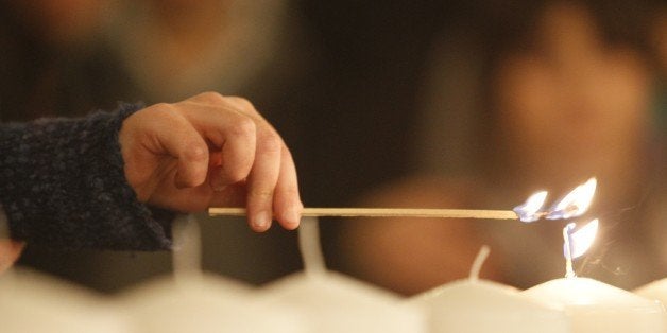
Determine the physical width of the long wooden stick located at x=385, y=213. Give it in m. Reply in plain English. To fit around the long wooden stick located at x=385, y=213, the fingers should spread 0.003 metres.
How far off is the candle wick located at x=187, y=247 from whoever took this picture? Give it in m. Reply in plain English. The distance between the camera and the candle wick located at x=187, y=247 comes out to 0.725 metres.
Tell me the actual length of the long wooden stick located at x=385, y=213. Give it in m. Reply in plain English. In the real world, the longest dimension of the long wooden stick located at x=385, y=213 is about 0.160 metres.
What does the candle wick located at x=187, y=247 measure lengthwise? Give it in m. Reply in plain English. Judging from the image, the candle wick located at x=187, y=247 is about 0.042 metres long.
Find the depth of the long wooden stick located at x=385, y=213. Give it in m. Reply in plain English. The camera is separated from the long wooden stick located at x=385, y=213 by 0.565 metres.
